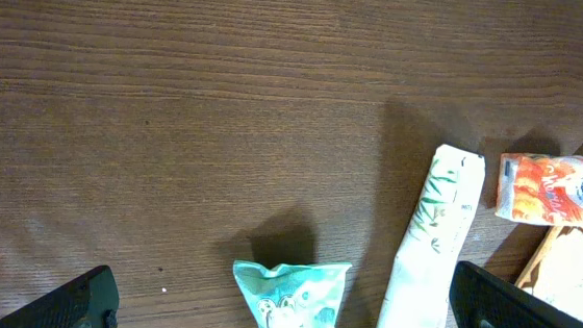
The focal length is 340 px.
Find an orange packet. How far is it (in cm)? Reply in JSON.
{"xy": [554, 193], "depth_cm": 25.7}
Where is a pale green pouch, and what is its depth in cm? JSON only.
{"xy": [293, 293], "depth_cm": 22.8}
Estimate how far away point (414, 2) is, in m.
0.25
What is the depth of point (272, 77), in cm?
23.9
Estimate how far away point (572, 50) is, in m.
0.28
